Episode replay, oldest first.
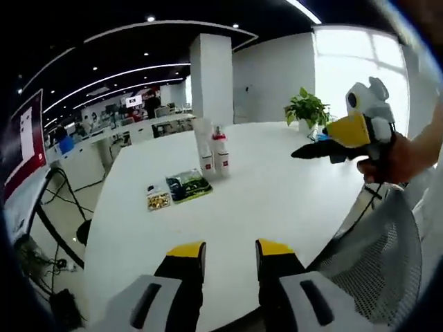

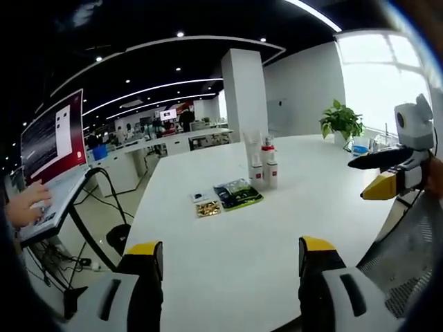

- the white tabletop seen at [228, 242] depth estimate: 26.1 cm.
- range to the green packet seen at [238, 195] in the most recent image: 42.6 cm.
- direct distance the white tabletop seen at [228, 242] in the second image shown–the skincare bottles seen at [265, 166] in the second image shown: 25.2 cm.
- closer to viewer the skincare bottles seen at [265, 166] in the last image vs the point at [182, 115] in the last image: The skincare bottles seen at [265, 166] in the last image.
